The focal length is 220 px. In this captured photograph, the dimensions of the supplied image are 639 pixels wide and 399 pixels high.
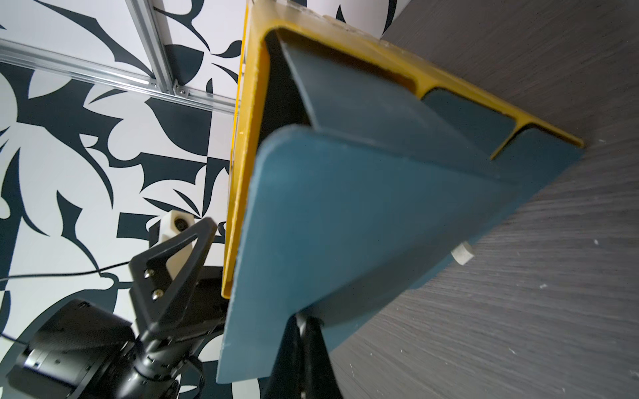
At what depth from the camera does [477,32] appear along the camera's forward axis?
23.5 centimetres

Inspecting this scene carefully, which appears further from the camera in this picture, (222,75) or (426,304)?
(222,75)

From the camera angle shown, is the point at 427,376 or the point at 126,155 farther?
the point at 126,155

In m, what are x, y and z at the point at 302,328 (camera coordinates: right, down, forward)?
(-0.002, 0.045, 0.085)

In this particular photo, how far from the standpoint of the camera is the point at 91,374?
0.635ft

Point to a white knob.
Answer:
(462, 257)

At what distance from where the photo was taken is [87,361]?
0.20 m

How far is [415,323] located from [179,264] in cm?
27.2

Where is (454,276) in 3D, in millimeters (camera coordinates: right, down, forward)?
(153, 74, 234)

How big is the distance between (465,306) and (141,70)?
77.4 cm

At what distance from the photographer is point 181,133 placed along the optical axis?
0.61 m

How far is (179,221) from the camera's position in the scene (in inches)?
10.31

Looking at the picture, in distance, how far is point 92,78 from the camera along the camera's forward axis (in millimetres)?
549

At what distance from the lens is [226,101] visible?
2.113ft

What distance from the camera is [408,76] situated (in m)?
0.10

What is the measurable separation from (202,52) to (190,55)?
33mm

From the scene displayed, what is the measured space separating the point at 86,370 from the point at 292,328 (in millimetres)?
237

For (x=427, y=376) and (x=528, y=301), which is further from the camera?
(x=427, y=376)
